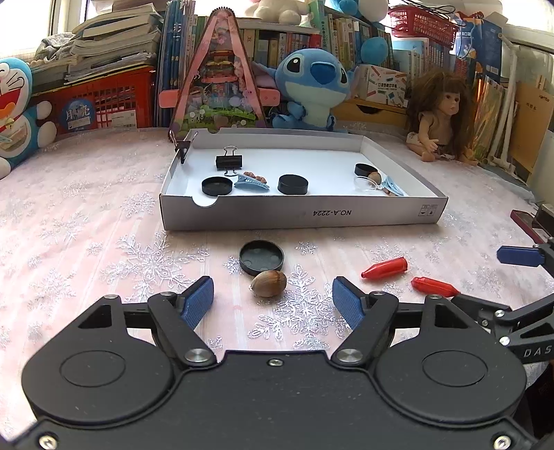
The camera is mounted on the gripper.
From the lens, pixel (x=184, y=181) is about 0.27 metres away.
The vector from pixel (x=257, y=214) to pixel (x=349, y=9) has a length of 0.61 metres.
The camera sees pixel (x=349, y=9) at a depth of 0.47 metres.
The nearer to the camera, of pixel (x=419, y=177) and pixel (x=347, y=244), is pixel (x=347, y=244).
